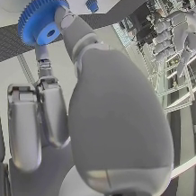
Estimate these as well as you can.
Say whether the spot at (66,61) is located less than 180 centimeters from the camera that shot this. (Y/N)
Y

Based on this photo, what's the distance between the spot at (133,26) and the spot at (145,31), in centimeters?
21.8

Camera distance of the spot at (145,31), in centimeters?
184.5

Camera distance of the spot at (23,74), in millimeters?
737

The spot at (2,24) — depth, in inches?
4.1

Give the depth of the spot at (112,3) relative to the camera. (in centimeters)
30.9

